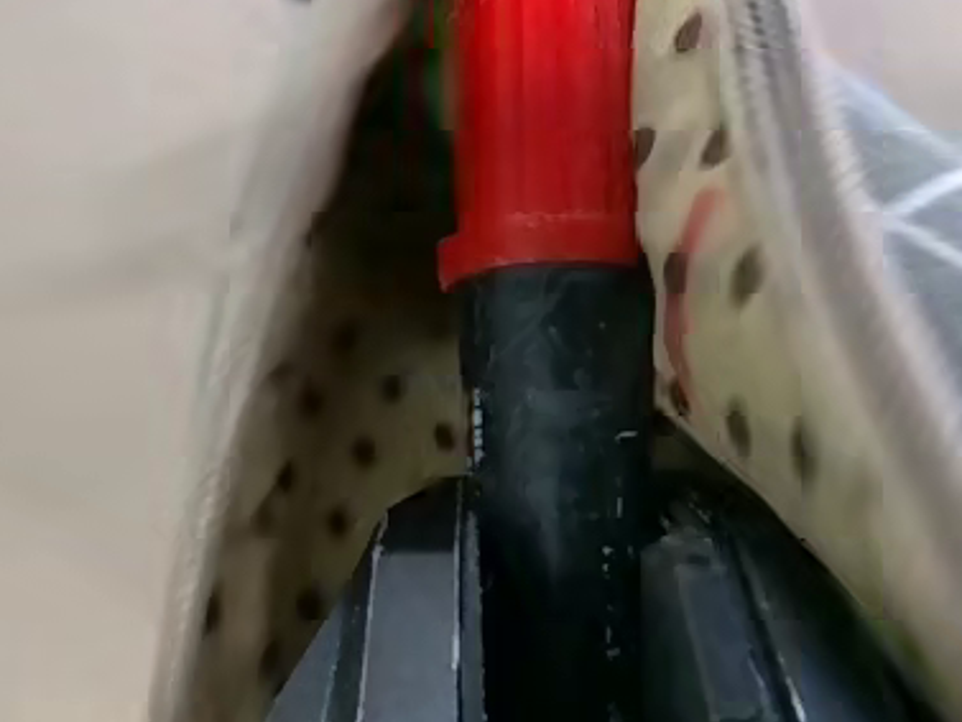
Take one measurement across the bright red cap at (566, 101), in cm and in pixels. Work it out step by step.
Real size: about 1.6 cm
Edges: (456, 103), (632, 101)
Apparent size = sqrt((632 - 456)^2 + (103 - 101)^2) = 176 px
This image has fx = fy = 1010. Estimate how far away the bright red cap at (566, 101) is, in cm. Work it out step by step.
Distance = focal length * real size / apparent size = 1010 * 1.6 / 176 = 9.2 cm
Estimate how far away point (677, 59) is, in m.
0.085
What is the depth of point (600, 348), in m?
0.087
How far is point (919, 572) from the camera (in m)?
0.074
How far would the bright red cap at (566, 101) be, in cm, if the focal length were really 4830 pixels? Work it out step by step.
Distance = focal length * real size / apparent size = 4830 * 1.6 / 176 = 43.9 cm
